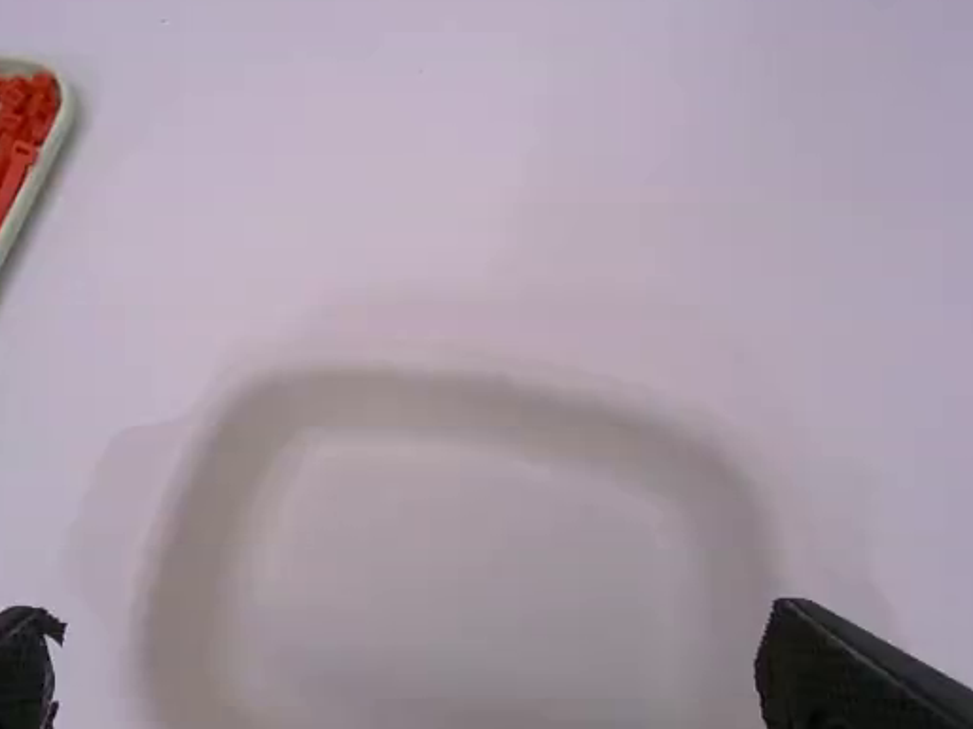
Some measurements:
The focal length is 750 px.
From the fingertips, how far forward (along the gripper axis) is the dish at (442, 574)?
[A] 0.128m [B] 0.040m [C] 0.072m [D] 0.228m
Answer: A
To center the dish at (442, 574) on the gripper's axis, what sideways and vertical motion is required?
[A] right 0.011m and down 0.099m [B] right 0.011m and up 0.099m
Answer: A
